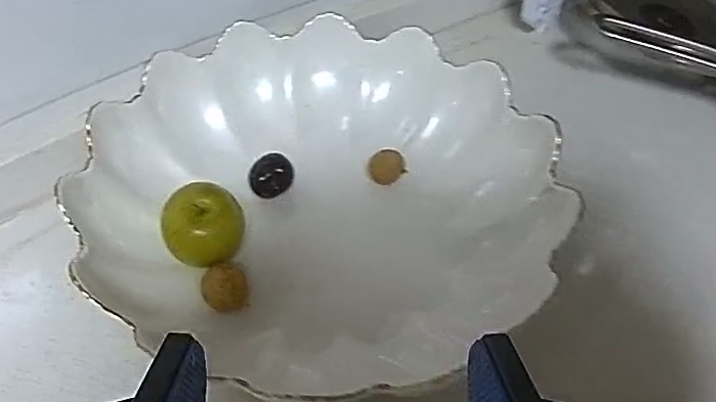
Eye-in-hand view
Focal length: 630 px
Hey, how wide's the green fruit near [203, 224]? Answer in centimetres. Round it. Leave out the unit.
5
If I'm looking through this camera, how far away is the dark wrinkled fruit near [271, 173]? Answer in centimetres. Round it. Leave out the unit.
39
How far are the green fruit near [203, 224] and the white scalloped bowl near [374, 284] from each other? Answer in centimetres. Round it. Leave out the unit.
10
